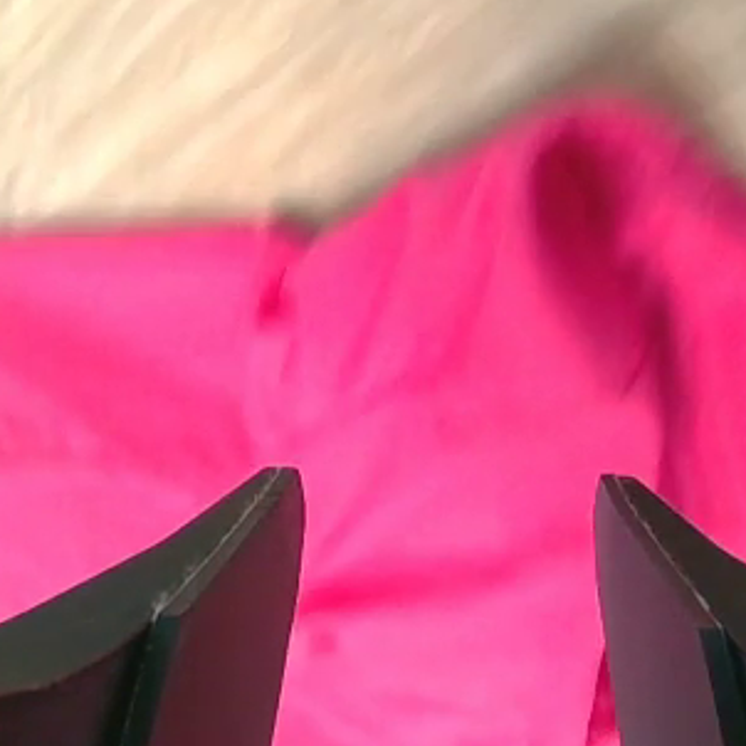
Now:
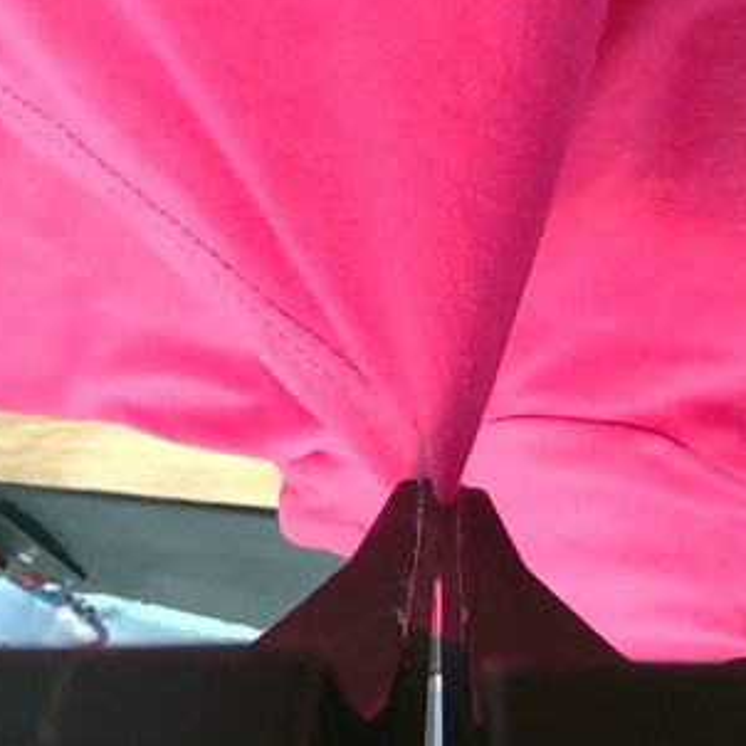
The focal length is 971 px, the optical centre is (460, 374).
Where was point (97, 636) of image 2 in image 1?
out of view
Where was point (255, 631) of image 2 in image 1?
out of view
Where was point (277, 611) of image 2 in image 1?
out of view
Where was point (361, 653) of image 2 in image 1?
on the gripper
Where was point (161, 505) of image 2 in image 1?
out of view
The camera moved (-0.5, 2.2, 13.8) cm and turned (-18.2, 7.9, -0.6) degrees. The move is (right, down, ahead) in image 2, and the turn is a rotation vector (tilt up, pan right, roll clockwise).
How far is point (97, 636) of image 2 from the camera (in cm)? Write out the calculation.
Same point in image 1: out of view, so can't triangulate
Depth ≈ 62.6 cm
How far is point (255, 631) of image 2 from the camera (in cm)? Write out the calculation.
Same point in image 1: out of view, so can't triangulate
Depth ≈ 48.9 cm
